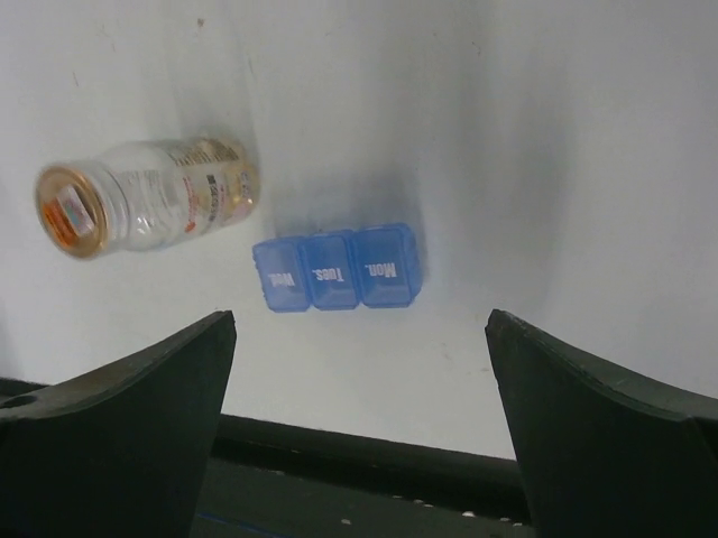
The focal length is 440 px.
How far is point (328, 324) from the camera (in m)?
0.258
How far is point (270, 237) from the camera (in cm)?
25.4
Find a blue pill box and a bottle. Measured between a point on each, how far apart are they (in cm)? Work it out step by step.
Blue pill box: at (385, 252), depth ≈ 20.2 cm
Bottle: at (143, 196), depth ≈ 18.4 cm
Gap in the image plane ≈ 10.6 cm
Depth gap = 20.2 - 18.4 = 1.8 cm
Distance = √(gap in the image plane² + depth gap²) = √(10.6² + 1.8²) = 10.8 cm
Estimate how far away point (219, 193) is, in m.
0.219
